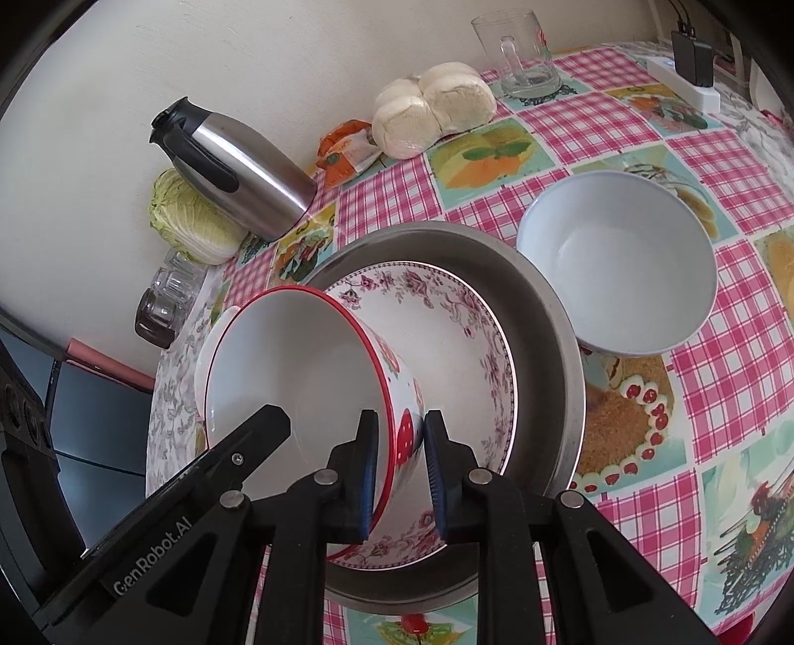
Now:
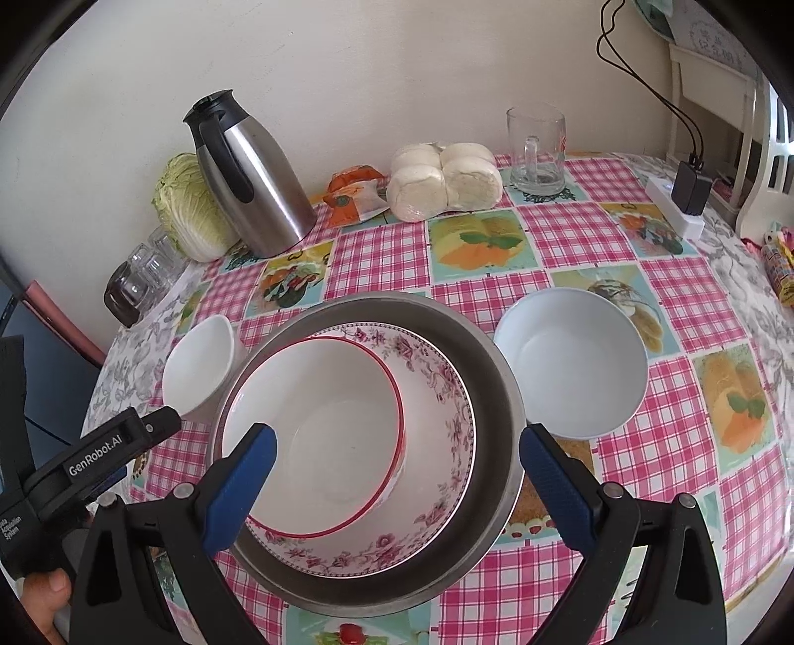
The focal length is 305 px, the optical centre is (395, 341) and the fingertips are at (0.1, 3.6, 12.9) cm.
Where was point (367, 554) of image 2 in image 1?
[408, 538]
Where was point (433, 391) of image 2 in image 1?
[459, 326]
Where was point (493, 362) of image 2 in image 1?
[521, 275]
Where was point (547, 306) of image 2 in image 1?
[576, 197]
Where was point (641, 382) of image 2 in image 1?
[710, 272]
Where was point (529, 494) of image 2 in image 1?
[598, 437]
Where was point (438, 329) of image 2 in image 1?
[452, 253]
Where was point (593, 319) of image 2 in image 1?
[634, 204]
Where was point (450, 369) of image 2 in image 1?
[470, 293]
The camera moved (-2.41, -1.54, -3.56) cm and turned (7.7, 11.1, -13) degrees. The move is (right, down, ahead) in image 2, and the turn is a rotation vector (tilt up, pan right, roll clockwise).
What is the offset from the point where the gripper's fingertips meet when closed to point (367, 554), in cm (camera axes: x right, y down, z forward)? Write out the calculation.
Match in image 1: (408, 538)
Lens distortion: significant, but it mostly cancels in the depth
Corrected for the turn = (408, 538) rotated by (-7.7, -11.1, 13) degrees = (291, 599)
Shift in x = 291 − 367 = -76 px
Pixels from centre = 291 − 395 = -104 px
Depth = (focal length × move right − pixels from centre × move ahead) ÷ shift = (305 × (-2.41) − (-104) × (-3.56)) ÷ (-76) = (-735.05 − 370.24) ÷ (-76) = -1105.29 ÷ (-76) = 14.5 cm
Right of the camera ≈ -1.6 cm
Down from the camera ≈ 12.4 cm
From the fingertips = (right, down, depth) − fingertips = (-1.6, 12.4, 14.5) − (0.1, 3.6, 12.9) = (-1.7, 8.8, 1.6) cm
If I closed now, would that point be between the fingertips? no
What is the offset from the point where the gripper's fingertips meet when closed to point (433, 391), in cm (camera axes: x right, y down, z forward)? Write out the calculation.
Match in image 1: (459, 326)
Lens distortion: small
Corrected for the turn = (459, 326) rotated by (-7.7, -11.1, 13) degrees = (397, 375)
Shift in x = 397 − 433 = -36 px
Pixels from centre = 397 − 395 = 2 px
Depth = (focal length × move right − pixels from centre × move ahead) ÷ shift = (305 × (-2.41) − 2 × (-3.56)) ÷ (-36) = (-735.05 − (-7.12)) ÷ (-36) = -727.93 ÷ (-36) = 20.2 cm
Right of the camera = (x − centre x) × depth ÷ focal length = (433 − 395) × 20.2 ÷ 305 = 2.5 cm
Down from the camera = (y − centre y) × depth ÷ focal length = (391 − 341) × 20.2 ÷ 305 = 3.3 cm
From the fingertips = (right, down, depth) − fingertips = (2.5, 3.3, 20.2) − (0.1, 3.6, 12.9) = (2.4, -0.3, 7.3) cm
If I closed now, would that point be between the fingertips? no
